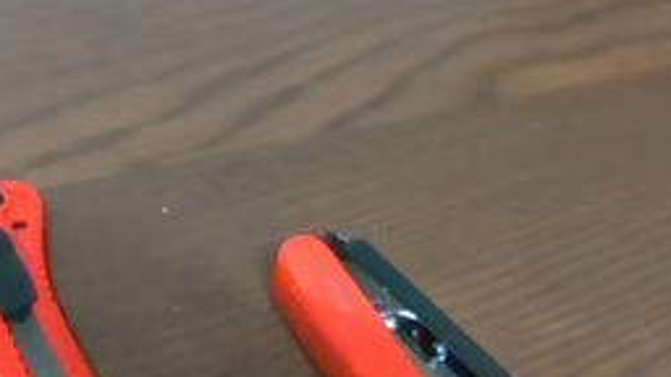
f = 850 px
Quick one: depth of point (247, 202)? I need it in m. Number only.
0.296
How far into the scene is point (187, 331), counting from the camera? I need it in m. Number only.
0.252
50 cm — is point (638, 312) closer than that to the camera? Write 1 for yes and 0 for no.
1
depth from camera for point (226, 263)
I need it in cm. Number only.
27.5
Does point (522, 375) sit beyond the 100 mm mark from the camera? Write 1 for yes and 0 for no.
1
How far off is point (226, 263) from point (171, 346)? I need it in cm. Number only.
3.8
